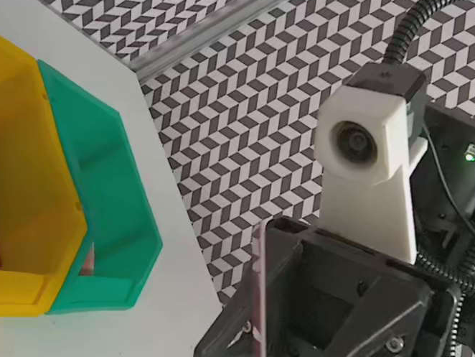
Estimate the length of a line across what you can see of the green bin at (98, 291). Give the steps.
Physical span ~ 19.0 cm
Edge pixels: (97, 99), (108, 309)
Apparent span = sqrt((108 - 97)**2 + (309 - 99)**2) = 210 px
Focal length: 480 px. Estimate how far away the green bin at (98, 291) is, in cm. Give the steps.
Depth = focal length * physical span / apparent span = 480 * 19.0 / 210 = 43.4 cm
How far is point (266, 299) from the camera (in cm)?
23.7
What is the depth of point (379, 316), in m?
0.20
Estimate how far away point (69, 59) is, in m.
0.68
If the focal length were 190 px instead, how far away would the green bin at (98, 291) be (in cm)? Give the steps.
Depth = focal length * physical span / apparent span = 190 * 19.0 / 210 = 17.2 cm
